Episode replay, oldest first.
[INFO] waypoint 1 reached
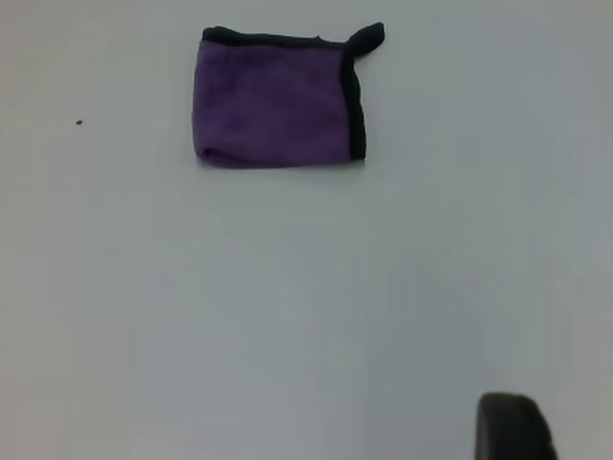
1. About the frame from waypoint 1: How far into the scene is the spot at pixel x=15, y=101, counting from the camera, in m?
Maybe 0.601 m.
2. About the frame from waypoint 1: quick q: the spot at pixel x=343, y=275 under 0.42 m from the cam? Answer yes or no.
No
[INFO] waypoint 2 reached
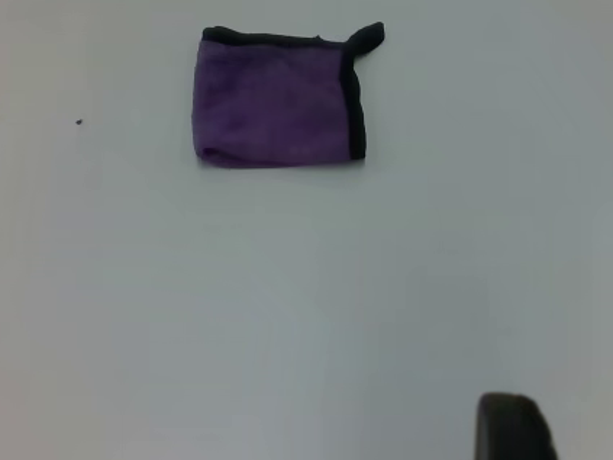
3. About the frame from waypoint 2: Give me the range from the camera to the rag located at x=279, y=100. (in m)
About 0.588 m.
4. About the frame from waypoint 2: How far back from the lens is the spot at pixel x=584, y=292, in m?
Somewhere near 0.529 m.
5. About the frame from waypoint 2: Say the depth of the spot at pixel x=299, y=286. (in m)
It's 0.530 m away.
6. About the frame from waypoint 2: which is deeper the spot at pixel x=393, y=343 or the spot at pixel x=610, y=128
The spot at pixel x=610, y=128 sits farther back.
